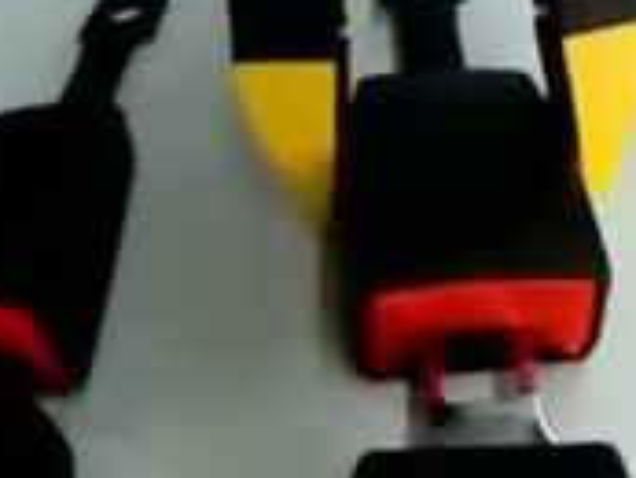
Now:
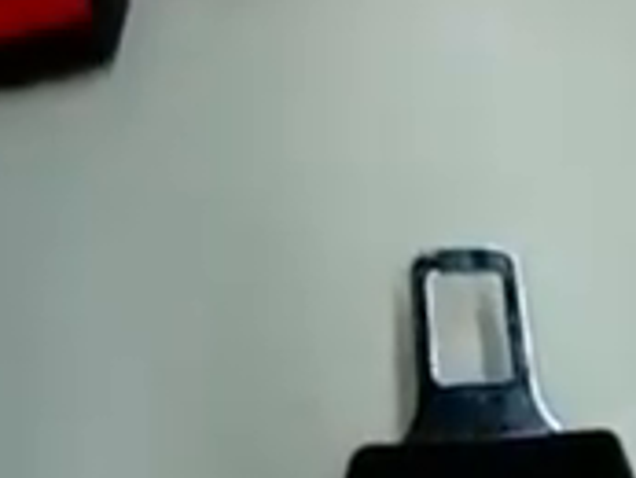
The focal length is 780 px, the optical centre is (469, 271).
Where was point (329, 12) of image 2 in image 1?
out of view
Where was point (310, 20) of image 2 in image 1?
out of view
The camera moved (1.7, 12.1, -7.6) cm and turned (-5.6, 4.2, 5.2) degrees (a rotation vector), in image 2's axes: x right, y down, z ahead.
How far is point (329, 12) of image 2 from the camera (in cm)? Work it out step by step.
Same point in image 1: out of view, so can't triangulate
Estimated depth ≈ 21.1 cm
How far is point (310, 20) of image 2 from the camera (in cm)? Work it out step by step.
Same point in image 1: out of view, so can't triangulate
Estimated depth ≈ 20.9 cm
